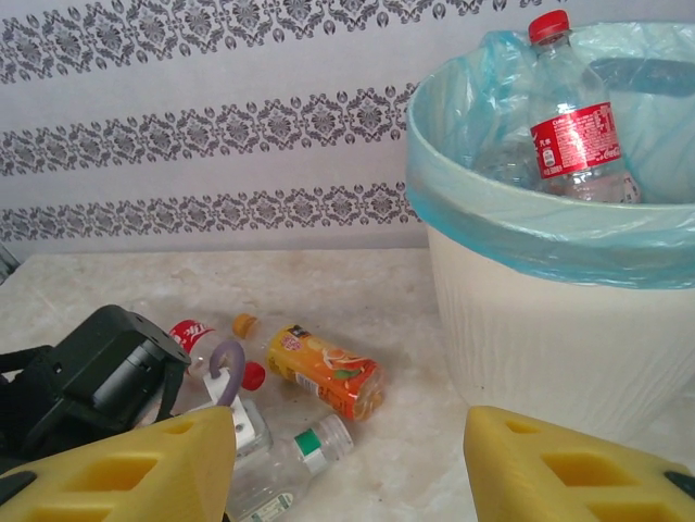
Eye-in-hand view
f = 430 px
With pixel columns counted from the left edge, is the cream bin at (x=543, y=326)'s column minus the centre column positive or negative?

positive

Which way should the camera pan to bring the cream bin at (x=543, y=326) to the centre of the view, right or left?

right

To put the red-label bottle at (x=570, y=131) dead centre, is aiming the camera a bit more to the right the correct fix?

yes

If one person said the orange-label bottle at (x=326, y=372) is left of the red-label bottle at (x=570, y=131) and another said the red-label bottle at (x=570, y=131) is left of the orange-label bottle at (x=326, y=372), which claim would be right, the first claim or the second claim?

the first claim

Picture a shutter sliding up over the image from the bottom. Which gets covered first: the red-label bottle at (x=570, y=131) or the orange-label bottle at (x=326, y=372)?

the orange-label bottle

